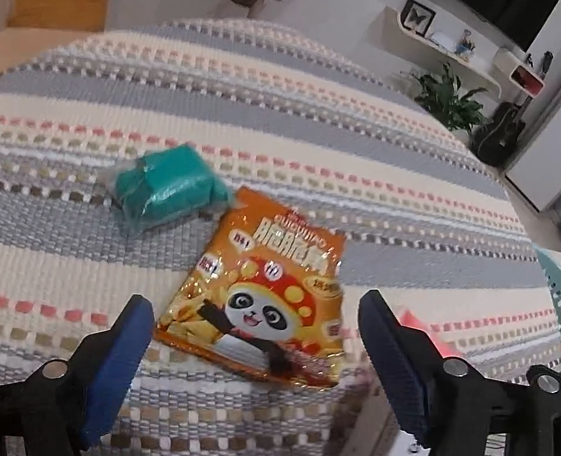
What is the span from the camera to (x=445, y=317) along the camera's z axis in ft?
0.762

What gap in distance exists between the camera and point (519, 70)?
1.718 m

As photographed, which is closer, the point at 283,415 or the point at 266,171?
the point at 283,415

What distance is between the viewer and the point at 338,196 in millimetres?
257

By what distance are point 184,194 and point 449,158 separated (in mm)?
329

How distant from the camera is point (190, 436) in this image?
0.132m

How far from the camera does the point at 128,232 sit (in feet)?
0.562

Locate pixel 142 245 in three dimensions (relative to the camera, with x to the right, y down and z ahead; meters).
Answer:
(-0.071, 0.010, 0.172)

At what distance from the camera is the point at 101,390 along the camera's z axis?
7.0 centimetres

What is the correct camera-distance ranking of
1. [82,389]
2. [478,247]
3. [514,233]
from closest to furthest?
[82,389] < [478,247] < [514,233]

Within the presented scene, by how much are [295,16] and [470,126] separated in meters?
1.162

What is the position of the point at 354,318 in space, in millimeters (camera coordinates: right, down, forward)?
(45, 54, 203)

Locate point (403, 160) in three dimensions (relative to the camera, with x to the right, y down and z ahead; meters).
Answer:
(0.123, -0.065, 0.328)

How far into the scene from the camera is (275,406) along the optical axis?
0.154 meters

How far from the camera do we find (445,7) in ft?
4.917

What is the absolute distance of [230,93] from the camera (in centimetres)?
27.7

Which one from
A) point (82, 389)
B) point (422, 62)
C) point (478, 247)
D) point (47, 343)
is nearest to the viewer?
point (82, 389)

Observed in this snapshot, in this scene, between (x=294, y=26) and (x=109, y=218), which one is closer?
(x=109, y=218)

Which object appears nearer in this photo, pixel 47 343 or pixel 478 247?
pixel 47 343

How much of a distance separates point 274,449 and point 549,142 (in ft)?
9.090

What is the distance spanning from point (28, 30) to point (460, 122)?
2.596 metres

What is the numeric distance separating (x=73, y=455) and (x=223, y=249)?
0.138 meters
